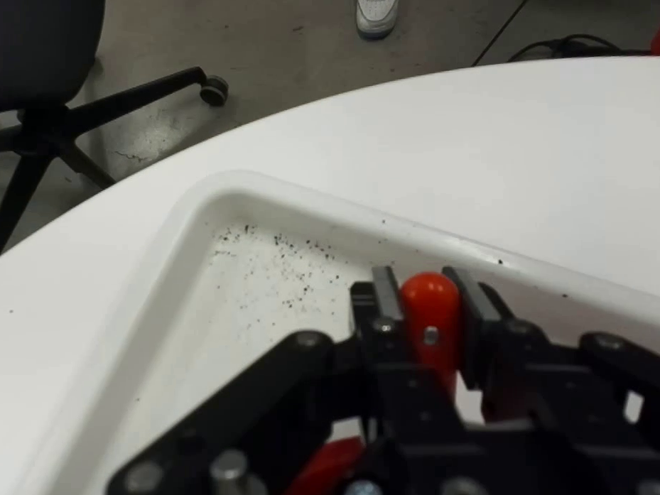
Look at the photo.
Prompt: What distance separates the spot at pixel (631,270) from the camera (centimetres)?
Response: 23.5

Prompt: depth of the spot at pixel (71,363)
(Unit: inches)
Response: 9.9

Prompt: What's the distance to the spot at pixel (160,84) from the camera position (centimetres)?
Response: 116.9

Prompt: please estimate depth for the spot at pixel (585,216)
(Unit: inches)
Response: 9.8

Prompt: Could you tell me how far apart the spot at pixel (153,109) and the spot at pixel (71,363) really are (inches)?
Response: 46.8

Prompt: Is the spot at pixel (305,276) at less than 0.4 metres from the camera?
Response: Yes.

